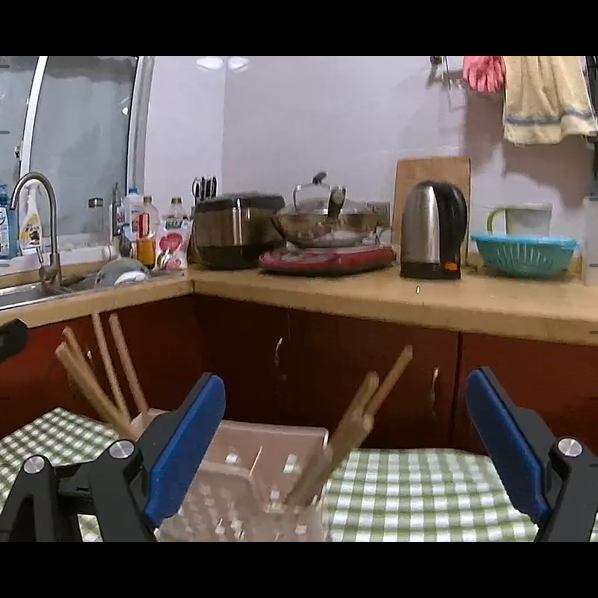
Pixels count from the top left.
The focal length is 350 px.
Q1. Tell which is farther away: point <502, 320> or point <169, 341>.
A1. Point <169, 341>

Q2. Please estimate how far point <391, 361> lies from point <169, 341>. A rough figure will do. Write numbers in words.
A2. Sixty-one centimetres

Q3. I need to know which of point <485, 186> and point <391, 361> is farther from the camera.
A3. Point <485, 186>

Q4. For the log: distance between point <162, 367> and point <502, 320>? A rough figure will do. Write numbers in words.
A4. Eighty-three centimetres

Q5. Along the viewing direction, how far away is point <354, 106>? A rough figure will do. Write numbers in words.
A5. One hundred seventeen centimetres

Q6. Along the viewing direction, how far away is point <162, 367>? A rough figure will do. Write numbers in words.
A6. Ninety-one centimetres

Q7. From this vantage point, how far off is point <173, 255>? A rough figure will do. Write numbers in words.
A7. One hundred nineteen centimetres

